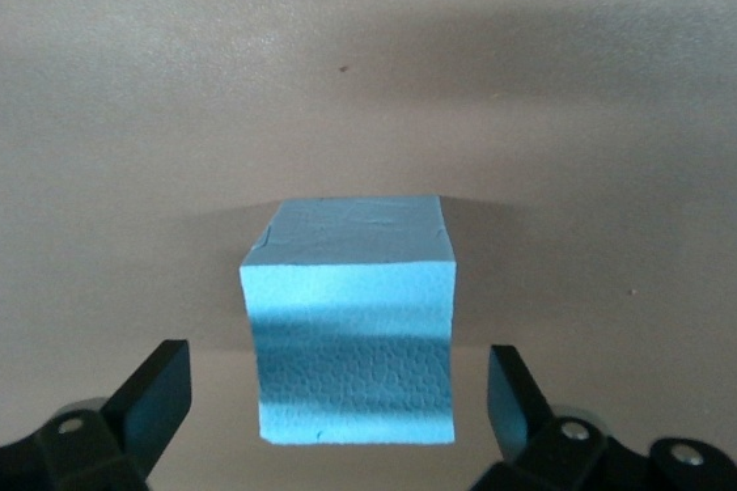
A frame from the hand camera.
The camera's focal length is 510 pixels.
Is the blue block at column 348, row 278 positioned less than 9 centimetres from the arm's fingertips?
Yes

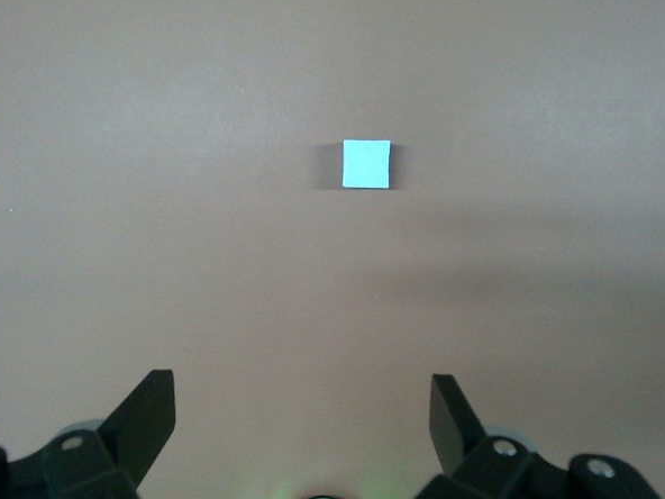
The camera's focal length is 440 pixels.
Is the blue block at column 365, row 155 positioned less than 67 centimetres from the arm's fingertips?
Yes

